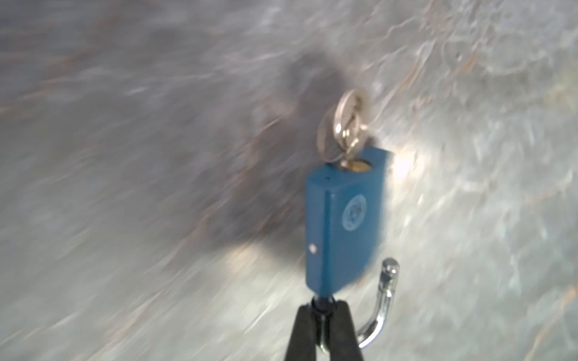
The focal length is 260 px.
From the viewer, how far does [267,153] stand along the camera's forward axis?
3.78 inches

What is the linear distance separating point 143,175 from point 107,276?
0.145 feet

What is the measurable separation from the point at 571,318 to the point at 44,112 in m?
0.253

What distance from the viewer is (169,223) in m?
0.105

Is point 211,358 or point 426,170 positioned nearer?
point 426,170

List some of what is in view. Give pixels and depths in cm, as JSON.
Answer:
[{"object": "blue padlock", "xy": [343, 224], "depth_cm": 7.2}]

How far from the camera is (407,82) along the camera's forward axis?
8.8 centimetres

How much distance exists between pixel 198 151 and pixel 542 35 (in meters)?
0.127

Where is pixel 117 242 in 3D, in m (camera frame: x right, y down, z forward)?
(-0.063, 0.021, 0.107)

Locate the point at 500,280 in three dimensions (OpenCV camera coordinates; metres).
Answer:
(0.104, 0.046, 0.121)

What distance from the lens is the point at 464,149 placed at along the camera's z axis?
3.81 inches

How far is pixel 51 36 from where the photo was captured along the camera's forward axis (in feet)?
0.271

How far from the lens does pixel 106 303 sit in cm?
11.7

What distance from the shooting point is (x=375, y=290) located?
0.394ft

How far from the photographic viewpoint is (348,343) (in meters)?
0.074

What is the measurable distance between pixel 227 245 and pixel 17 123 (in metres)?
0.074

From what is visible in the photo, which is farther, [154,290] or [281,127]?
[154,290]
